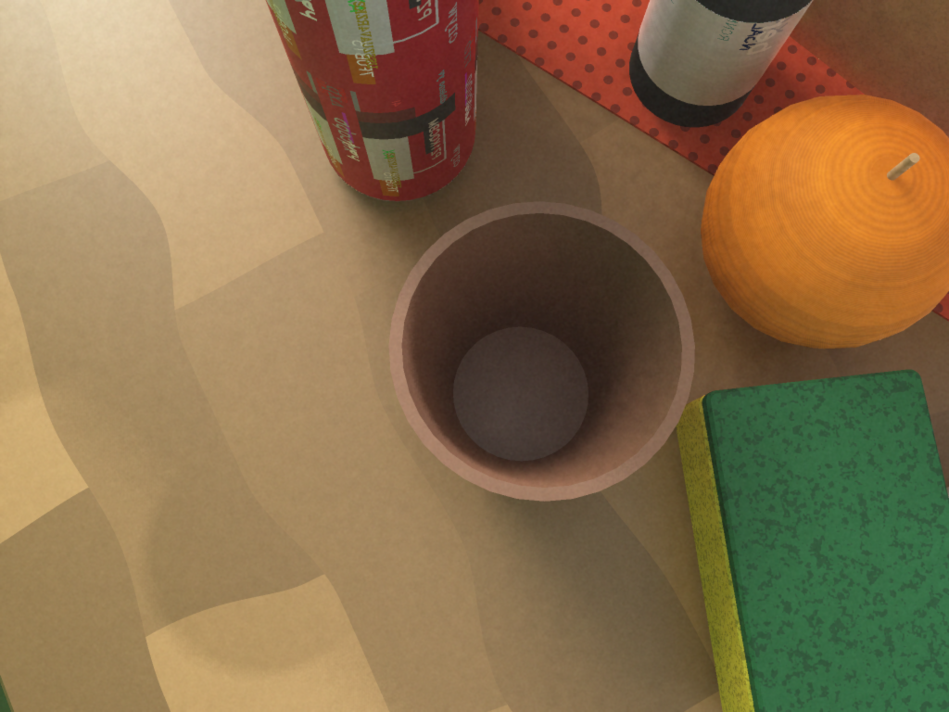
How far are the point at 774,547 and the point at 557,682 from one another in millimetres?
78

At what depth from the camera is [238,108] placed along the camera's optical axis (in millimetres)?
273

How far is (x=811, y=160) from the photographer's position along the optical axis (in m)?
0.201

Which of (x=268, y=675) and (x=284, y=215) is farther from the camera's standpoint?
(x=284, y=215)

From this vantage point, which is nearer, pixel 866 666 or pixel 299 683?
pixel 866 666

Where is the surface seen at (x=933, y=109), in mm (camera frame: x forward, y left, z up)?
(259, -154, 83)

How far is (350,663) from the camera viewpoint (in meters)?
0.236

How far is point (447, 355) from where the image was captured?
232 mm

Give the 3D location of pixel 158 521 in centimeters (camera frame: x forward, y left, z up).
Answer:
(24.4, 10.0, -5.2)

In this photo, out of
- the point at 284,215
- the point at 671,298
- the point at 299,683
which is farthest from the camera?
the point at 284,215

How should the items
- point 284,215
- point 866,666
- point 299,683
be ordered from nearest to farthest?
point 866,666 → point 299,683 → point 284,215

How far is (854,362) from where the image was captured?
257 mm

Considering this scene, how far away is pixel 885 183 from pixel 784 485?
8.3 cm

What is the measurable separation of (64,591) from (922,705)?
0.248 meters

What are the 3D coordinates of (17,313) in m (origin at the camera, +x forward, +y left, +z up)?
(0.257, 0.152, 0.014)

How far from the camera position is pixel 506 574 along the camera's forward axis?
24.2cm

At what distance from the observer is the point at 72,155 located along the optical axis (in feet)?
0.882

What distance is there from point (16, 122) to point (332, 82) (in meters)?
0.148

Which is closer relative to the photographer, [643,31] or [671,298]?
[671,298]

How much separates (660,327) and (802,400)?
0.185 ft

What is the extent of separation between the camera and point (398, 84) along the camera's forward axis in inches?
7.57

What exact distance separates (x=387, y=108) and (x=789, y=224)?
4.30 inches

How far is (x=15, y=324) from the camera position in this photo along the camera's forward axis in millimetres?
257
